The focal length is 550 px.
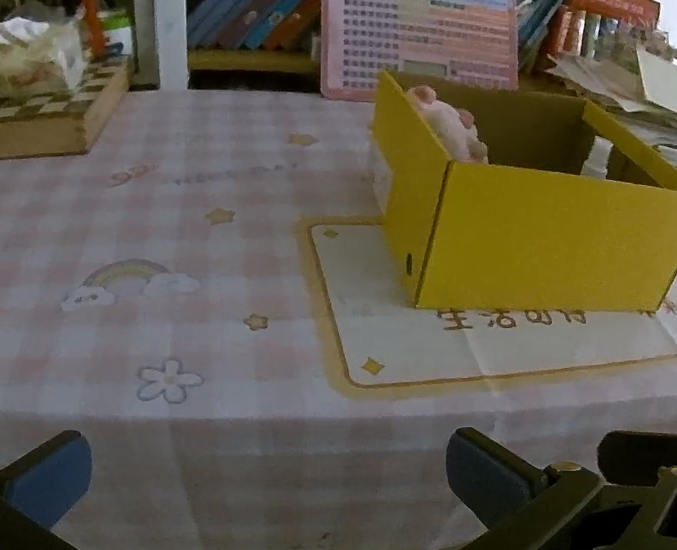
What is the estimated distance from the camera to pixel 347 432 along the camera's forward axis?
0.32 m

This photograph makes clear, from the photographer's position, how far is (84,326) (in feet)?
1.12

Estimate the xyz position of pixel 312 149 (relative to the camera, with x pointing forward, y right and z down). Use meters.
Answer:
(0.613, -0.028, -0.142)

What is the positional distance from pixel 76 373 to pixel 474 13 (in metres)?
0.77

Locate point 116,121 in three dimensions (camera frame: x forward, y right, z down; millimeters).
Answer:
(645, -280, -200)

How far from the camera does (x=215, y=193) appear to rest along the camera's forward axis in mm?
507

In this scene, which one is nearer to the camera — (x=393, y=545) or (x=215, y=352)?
(x=215, y=352)

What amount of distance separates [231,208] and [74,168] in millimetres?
194

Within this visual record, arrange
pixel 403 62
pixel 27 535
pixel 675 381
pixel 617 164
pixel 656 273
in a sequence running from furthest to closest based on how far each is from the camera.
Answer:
pixel 403 62 → pixel 617 164 → pixel 656 273 → pixel 675 381 → pixel 27 535

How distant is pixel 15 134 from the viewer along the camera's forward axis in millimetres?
526

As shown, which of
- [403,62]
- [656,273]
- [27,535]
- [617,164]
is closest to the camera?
[27,535]

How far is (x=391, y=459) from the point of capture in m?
0.33

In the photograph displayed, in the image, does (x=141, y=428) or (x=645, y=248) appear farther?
(x=645, y=248)

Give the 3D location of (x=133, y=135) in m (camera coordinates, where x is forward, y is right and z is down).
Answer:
(0.607, -0.240, -0.169)

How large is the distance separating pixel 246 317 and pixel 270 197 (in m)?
0.17

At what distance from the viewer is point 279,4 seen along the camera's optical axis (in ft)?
2.57

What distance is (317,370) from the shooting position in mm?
340

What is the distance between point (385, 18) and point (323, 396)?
2.087 feet

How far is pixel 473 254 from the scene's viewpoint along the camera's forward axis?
0.38 meters

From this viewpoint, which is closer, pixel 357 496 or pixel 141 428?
pixel 141 428

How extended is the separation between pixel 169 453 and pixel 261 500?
69 millimetres

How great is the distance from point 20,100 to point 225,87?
0.34m

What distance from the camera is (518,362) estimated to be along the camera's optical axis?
367mm
